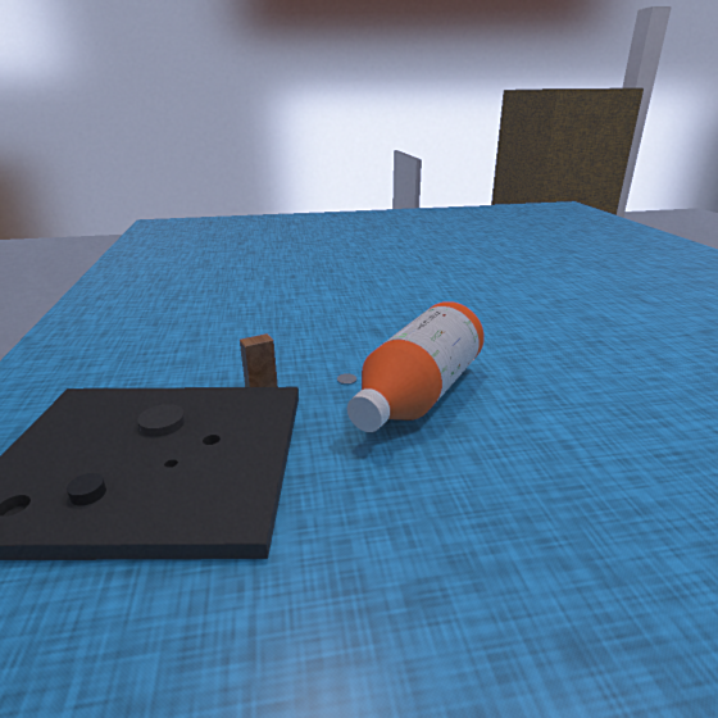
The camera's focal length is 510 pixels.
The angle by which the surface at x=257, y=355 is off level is 90°.
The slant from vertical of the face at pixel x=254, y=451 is 90°.
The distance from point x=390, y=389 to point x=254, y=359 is 14cm.
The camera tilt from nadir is 63°.
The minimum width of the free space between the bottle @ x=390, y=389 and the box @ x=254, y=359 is 9cm.
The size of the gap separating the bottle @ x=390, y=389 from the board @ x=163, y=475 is 5cm.
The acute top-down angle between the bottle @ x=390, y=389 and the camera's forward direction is 32°.
